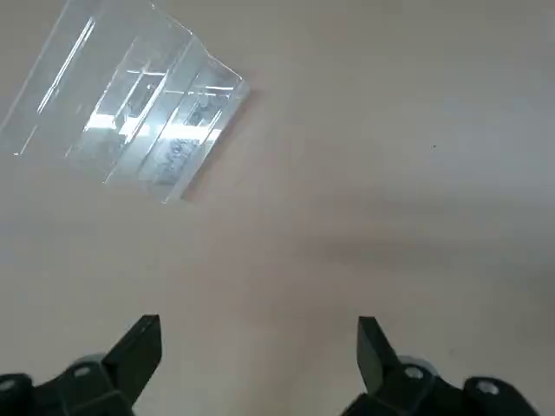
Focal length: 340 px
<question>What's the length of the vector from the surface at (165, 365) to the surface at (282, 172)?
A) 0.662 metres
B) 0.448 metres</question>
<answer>B)</answer>
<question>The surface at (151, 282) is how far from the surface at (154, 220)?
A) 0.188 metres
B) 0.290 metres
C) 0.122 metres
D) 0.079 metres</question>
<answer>C)</answer>
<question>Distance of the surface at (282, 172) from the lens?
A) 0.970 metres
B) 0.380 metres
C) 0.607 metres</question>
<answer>C)</answer>
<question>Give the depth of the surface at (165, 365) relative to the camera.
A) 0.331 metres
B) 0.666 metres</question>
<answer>B)</answer>
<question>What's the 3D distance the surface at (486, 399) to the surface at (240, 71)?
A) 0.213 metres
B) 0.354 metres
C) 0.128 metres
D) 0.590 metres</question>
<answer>D)</answer>
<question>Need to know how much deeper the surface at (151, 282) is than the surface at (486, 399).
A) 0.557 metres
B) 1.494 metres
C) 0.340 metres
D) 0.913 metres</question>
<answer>A)</answer>
